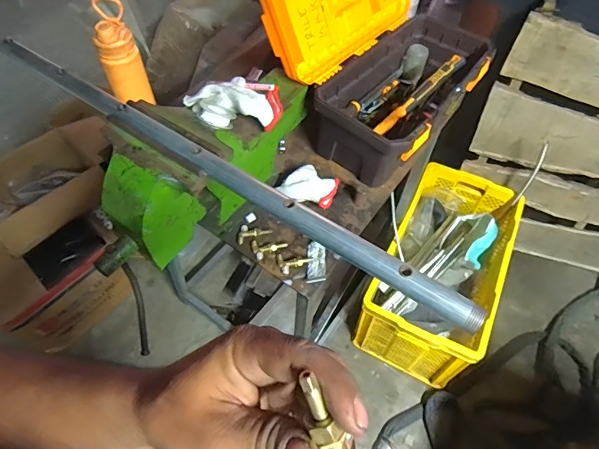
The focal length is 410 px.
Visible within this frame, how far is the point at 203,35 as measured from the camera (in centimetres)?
155.3

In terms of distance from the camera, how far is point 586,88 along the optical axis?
3.936 ft

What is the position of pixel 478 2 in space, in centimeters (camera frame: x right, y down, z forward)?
(59.0, -73.5, 135.2)

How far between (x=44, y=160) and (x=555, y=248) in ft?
6.420

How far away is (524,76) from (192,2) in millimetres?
1218

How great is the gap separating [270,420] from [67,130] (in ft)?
5.262

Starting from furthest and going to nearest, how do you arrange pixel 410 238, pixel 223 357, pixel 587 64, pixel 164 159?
1. pixel 410 238
2. pixel 587 64
3. pixel 164 159
4. pixel 223 357

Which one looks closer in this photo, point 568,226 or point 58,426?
point 58,426

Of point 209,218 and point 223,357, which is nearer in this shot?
point 223,357

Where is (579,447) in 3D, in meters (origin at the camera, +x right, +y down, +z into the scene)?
(0.691, 0.550, 1.070)

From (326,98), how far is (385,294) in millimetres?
864

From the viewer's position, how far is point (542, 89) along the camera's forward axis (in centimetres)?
125.0

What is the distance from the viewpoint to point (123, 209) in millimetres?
593

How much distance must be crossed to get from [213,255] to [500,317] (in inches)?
42.86

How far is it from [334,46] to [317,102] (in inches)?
7.12

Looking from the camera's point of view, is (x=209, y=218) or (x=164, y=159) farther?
(x=209, y=218)

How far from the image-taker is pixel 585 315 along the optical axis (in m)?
1.606

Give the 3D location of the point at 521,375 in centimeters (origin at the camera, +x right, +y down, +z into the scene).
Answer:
(75.5, 51.3, 146.0)

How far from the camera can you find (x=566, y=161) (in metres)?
1.371

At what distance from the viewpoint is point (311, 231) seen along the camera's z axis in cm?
49.6

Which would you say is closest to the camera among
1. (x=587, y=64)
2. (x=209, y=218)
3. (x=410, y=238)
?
(x=209, y=218)

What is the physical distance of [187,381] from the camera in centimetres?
21.8

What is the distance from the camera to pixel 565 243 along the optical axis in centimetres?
160.0
